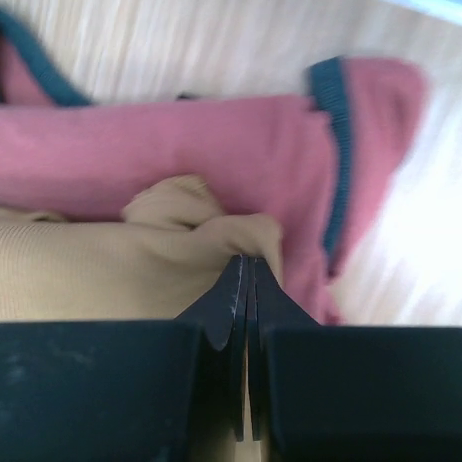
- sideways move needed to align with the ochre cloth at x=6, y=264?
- Probably 87mm to the left.
